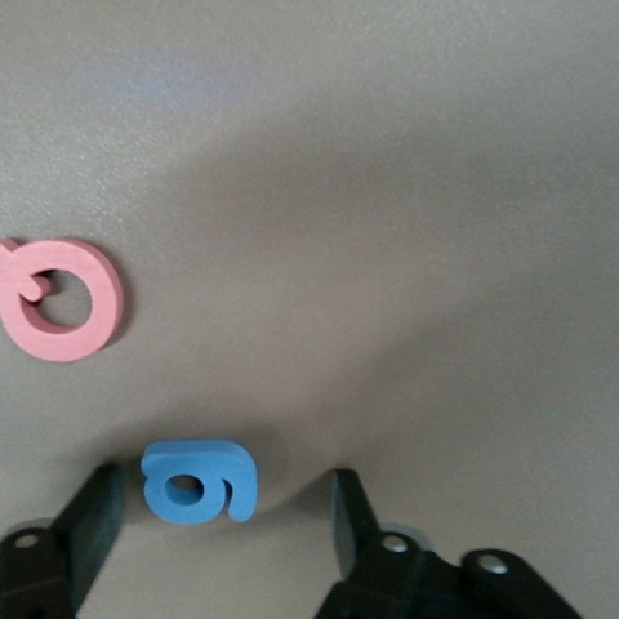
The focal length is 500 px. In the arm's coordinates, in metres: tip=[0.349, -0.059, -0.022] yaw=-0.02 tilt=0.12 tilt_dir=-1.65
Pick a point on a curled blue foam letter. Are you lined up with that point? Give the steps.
Curled blue foam letter: pixel (223, 470)
Where the gripper would land: (226, 504)
Gap right in the picture ≈ 0.002 m
Gap up in the picture ≈ 0.022 m
Picture right, in the arm's axes = (cos(yaw), sin(yaw)) = (cos(-0.02), sin(-0.02)) = (1.000, -0.020)
Picture up, in the arm's axes = (-sin(yaw), cos(yaw)) = (0.020, 1.000)
Move = gap right × picture right + gap up × picture up = 0.002 × (1.000, -0.020) + 0.022 × (0.020, 1.000) = (0.002, 0.022) m
New position = tip + move = (0.349, -0.059) + (0.002, 0.022) = (0.351, -0.037) m
Length of the move = √(0.002² + 0.022²) = 0.022 m
Lined up (within 0.02 m)? 0.022 ≥ 0.02, so no
